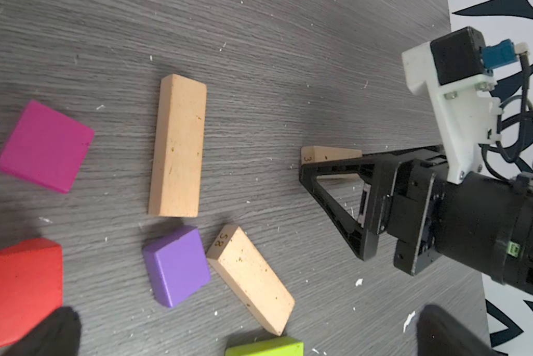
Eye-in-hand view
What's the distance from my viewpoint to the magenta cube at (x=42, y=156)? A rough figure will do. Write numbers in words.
Fifteen centimetres.

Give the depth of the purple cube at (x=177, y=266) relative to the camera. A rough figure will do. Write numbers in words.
Nineteen centimetres.

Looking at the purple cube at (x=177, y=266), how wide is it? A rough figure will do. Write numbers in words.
Three centimetres.

